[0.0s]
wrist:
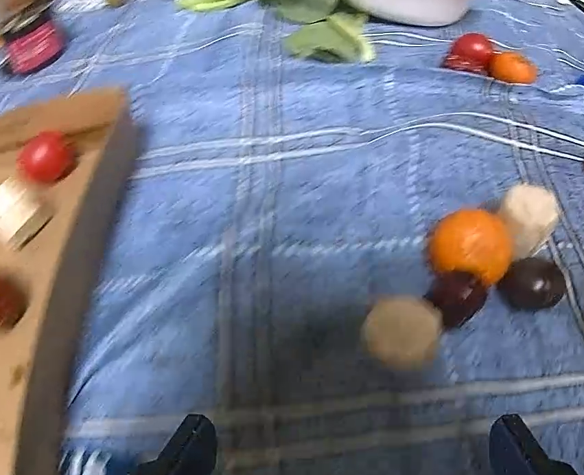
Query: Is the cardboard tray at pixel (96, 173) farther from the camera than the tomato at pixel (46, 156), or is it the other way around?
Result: The tomato.
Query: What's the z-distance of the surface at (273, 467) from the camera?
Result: About 128 millimetres.
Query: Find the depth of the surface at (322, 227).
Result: About 187 millimetres.
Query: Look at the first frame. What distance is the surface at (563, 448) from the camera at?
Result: About 121 millimetres.
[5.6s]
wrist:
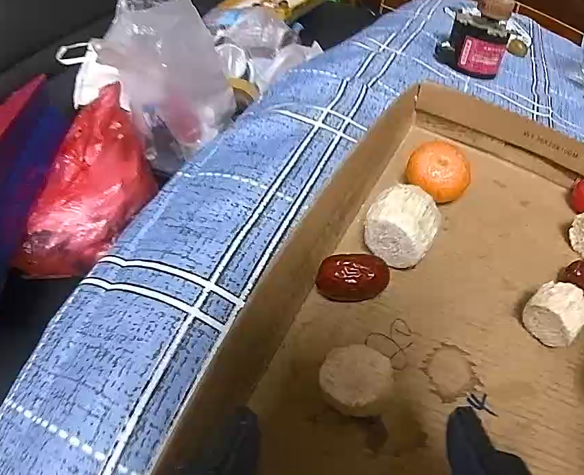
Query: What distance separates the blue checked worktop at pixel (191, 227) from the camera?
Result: About 207 millimetres.
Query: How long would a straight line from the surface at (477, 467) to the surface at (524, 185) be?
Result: About 232 millimetres.
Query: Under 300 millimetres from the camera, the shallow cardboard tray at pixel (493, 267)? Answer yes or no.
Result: Yes.
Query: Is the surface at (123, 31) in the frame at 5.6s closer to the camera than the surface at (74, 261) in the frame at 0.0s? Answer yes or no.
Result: No.
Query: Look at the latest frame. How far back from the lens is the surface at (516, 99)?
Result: About 341 millimetres.
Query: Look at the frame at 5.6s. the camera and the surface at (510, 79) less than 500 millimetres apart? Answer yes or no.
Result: Yes.
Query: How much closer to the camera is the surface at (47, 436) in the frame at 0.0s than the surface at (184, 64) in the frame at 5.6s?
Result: 496 millimetres.
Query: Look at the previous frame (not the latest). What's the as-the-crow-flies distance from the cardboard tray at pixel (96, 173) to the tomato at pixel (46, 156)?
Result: About 62 millimetres.
